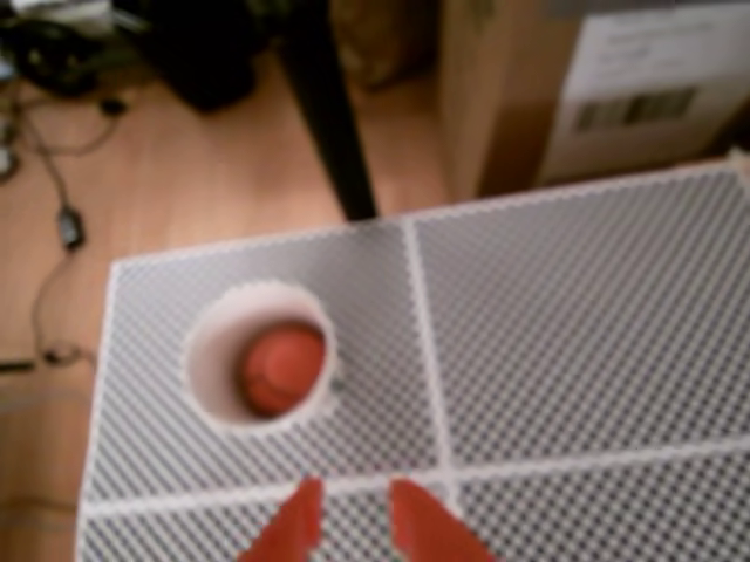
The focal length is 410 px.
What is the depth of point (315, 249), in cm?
35.9
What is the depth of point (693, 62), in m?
0.377
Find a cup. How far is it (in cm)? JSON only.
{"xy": [211, 350], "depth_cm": 26.1}
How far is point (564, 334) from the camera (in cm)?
31.5
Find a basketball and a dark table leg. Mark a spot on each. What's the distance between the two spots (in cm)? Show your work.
Basketball: pixel (281, 369), depth ~ 26.2 cm
Dark table leg: pixel (333, 130), depth ~ 26.8 cm
Gap in the image plane ~ 15.9 cm
Depth gap = 26.8 - 26.2 = 0.6 cm
Total distance = sqrt(gap in the image plane**2 + depth gap**2) = sqrt(15.9**2 + 0.6**2) = 15.9 cm
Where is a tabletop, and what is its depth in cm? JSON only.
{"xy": [563, 340], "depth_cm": 31.3}
